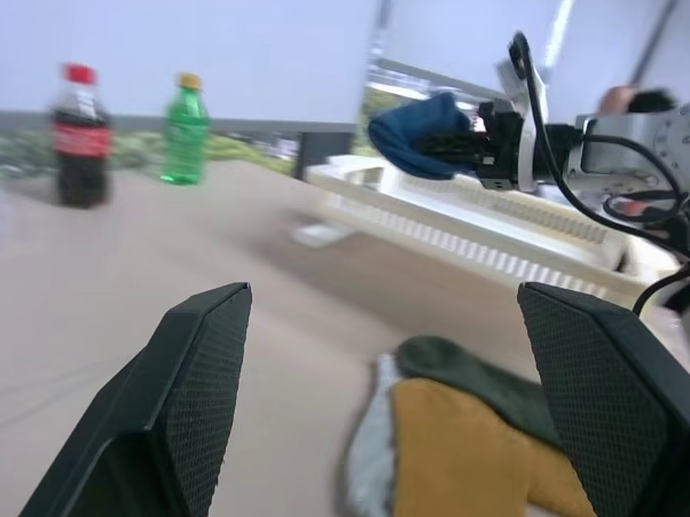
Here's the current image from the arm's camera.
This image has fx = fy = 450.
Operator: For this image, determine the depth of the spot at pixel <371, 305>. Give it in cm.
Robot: 42.7 cm.
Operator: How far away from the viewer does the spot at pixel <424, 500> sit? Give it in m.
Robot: About 0.218 m.
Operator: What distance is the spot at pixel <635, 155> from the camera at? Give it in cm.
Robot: 31.2 cm from the camera.
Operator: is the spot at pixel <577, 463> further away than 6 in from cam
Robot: No.
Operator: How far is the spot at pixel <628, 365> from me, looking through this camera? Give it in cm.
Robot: Estimated at 6.5 cm.
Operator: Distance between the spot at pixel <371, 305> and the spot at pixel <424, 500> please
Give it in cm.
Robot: That's roughly 22.2 cm.
